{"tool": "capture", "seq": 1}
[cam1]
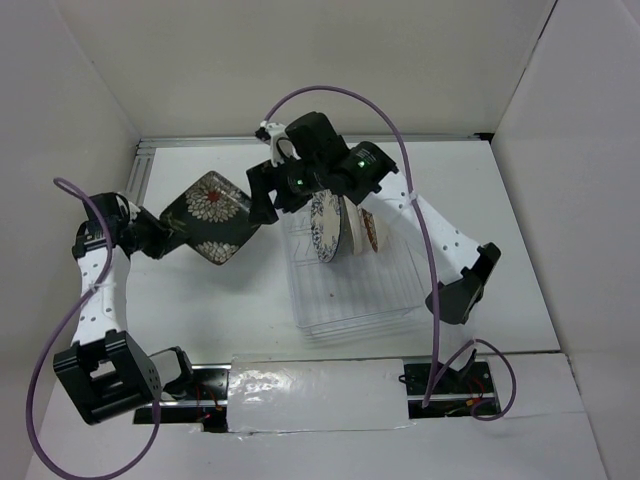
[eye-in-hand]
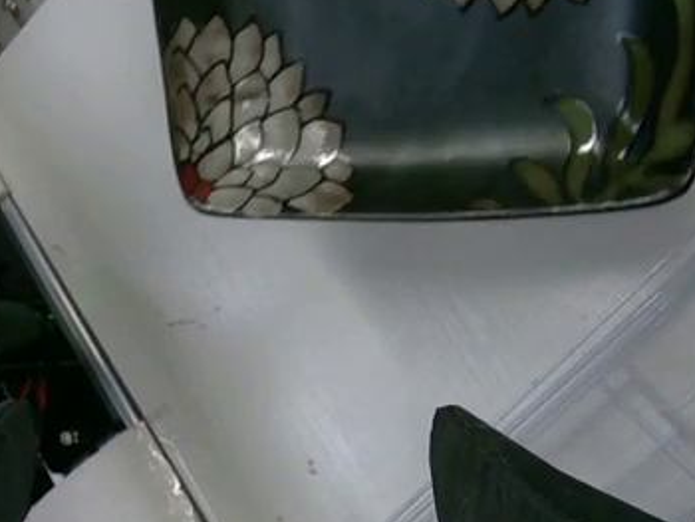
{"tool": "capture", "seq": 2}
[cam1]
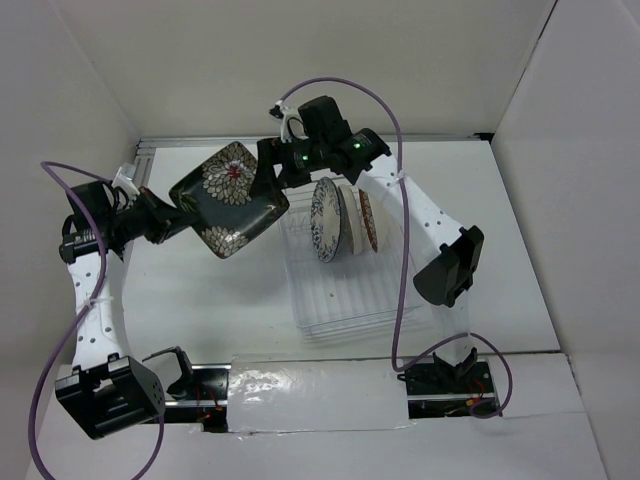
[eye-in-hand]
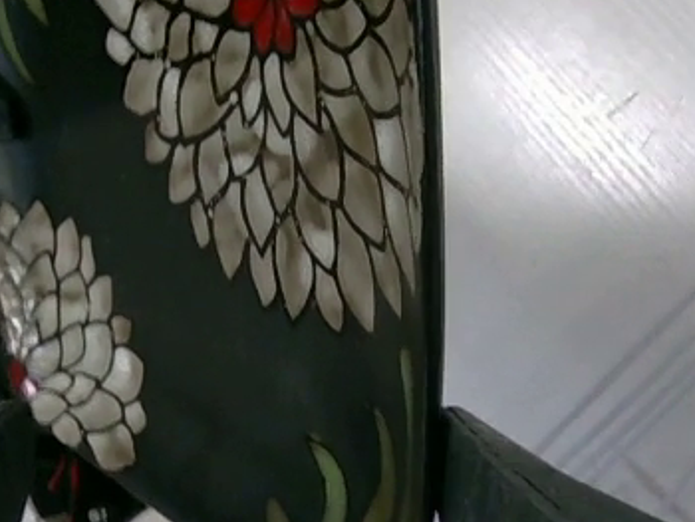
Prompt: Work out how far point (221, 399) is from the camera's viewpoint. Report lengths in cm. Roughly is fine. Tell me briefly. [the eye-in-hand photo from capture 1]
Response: The distance from the camera to point (221, 399) is 49 centimetres.

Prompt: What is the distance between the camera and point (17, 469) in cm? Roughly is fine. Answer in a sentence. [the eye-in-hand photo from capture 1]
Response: The estimated depth of point (17, 469) from the camera is 13 centimetres.

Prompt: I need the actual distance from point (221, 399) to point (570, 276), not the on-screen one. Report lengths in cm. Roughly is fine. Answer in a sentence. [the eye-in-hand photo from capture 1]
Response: Taking depth into account, point (221, 399) and point (570, 276) are 22 centimetres apart.

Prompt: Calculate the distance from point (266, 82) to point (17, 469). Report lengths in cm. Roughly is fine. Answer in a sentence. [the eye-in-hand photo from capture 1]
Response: Measured point to point, point (266, 82) and point (17, 469) are 20 centimetres apart.

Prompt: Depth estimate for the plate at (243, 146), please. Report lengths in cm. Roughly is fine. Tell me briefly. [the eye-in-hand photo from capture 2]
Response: The depth of the plate at (243, 146) is 17 centimetres.

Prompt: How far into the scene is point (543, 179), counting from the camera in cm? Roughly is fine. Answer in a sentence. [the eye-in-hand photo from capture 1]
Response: Seen from the camera, point (543, 179) lies at a depth of 27 centimetres.

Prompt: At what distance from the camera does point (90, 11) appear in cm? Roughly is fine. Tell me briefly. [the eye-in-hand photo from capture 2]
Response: By my estimate, point (90, 11) is 20 centimetres from the camera.

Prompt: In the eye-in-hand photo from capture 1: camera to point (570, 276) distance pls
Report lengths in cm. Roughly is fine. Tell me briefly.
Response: The camera sees point (570, 276) at a depth of 43 centimetres.

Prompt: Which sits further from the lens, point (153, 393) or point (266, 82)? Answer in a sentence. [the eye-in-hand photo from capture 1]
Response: Between point (153, 393) and point (266, 82), the one that lies farther from the camera is point (153, 393).

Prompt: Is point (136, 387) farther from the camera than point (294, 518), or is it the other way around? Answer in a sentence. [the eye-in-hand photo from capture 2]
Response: Of point (136, 387) and point (294, 518), the more remote from the camera is point (136, 387).

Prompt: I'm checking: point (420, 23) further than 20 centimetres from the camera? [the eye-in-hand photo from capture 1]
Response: Yes

